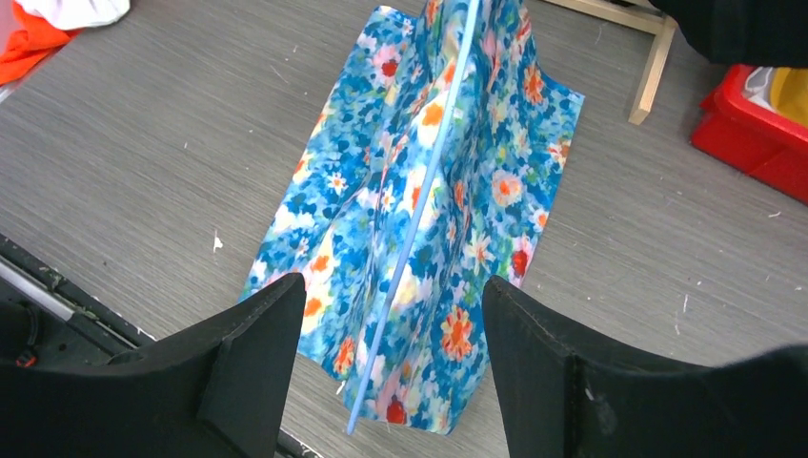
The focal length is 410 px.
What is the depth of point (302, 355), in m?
0.35
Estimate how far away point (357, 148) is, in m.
0.41
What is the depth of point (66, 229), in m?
0.40
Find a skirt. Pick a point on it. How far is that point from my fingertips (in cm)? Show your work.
Where the fingertips would meet: pixel (390, 284), depth ≈ 14.9 cm
Skirt: pixel (476, 248), depth ≈ 35.3 cm
Forward = object depth - fingertip depth = 35.3 - 14.9 = 20.4 cm
Right of the fingertips ≈ 6.9 cm
Down from the fingertips ≈ -0.6 cm
Straight-line distance = √(forward² + right² + down²) = √(20.4² + 6.9² + (-0.6)²) = 21.5 cm
